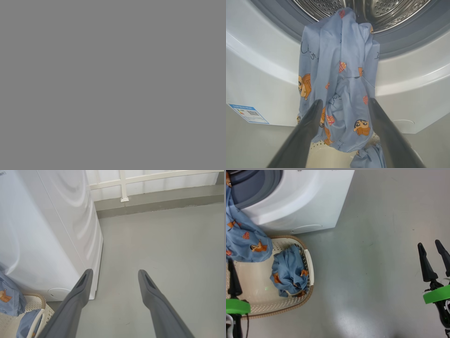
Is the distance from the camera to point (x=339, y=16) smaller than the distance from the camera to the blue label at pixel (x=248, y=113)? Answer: Yes
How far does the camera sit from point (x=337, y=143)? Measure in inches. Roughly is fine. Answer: ~10 inches
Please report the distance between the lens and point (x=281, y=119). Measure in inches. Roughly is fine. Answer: ~14 inches
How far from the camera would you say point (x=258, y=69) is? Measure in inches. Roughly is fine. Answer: ~8 inches
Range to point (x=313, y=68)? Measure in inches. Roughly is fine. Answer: ~8 inches
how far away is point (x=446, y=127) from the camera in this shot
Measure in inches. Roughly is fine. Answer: ~17 inches
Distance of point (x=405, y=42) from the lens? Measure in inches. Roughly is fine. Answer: ~7 inches
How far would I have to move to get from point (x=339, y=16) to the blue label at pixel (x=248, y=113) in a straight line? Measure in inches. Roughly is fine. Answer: ~13 inches
